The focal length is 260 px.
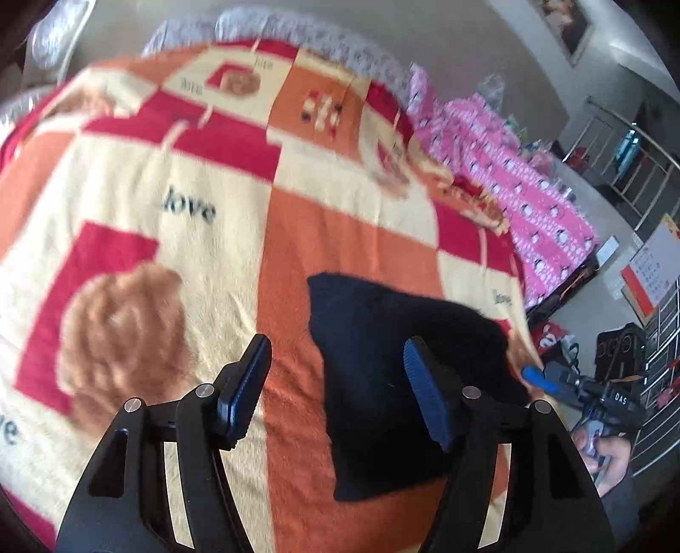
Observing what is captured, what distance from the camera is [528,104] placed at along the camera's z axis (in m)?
1.089

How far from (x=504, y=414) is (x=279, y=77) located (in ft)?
2.591

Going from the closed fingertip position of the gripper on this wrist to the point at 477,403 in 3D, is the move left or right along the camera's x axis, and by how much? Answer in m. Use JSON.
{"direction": "right", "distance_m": 0.045}

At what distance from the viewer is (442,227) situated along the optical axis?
387 mm

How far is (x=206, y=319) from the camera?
0.168m

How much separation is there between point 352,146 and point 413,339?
2.077 feet

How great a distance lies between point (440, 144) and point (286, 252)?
102.7cm

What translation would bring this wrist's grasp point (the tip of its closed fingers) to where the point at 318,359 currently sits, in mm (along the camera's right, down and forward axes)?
(-14, 28, 62)

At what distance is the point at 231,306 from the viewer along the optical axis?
0.608 feet

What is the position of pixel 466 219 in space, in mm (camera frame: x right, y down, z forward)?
(237, -107, 430)

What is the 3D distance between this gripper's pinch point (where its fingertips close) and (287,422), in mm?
69

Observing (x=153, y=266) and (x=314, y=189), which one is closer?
(x=153, y=266)

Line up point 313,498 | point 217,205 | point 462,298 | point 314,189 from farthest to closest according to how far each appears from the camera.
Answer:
1. point 462,298
2. point 314,189
3. point 217,205
4. point 313,498

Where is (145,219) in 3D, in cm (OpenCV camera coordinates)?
(-16.7, -5.0, 18.0)

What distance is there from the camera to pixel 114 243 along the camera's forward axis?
0.156 m

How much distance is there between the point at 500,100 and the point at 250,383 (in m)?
1.773

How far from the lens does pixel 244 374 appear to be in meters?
0.084

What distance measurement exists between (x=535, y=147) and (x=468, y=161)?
0.536 metres

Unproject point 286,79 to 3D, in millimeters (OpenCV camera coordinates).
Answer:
(-137, -541, 556)

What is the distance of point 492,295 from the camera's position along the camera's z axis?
0.413 m

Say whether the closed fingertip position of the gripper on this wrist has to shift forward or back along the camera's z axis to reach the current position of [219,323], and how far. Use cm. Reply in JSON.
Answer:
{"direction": "forward", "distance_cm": 4.1}

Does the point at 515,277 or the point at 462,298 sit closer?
the point at 462,298

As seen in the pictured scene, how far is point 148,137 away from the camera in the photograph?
19.7 centimetres

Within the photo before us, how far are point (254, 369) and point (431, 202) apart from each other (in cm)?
38.8

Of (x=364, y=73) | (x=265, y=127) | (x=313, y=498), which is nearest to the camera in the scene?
(x=313, y=498)

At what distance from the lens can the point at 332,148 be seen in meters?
0.561
